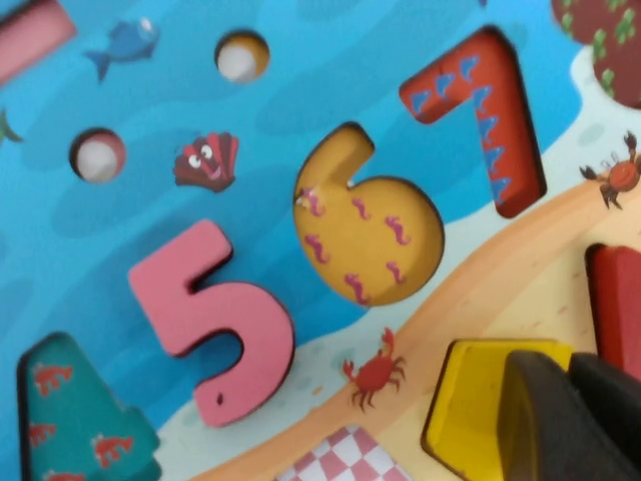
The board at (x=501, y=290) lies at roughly 5.1 in from the camera.
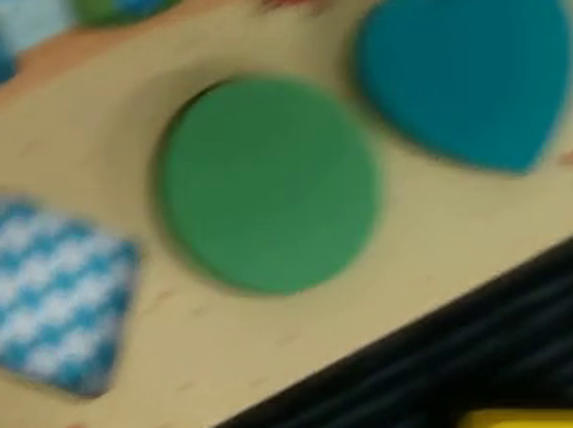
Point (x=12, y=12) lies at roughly 7.0 in from the camera.
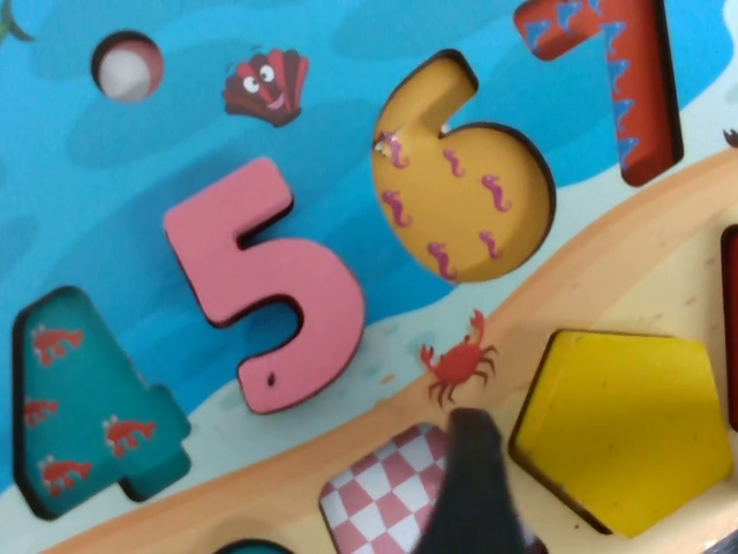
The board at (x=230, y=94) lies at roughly 4.8 in from the camera.
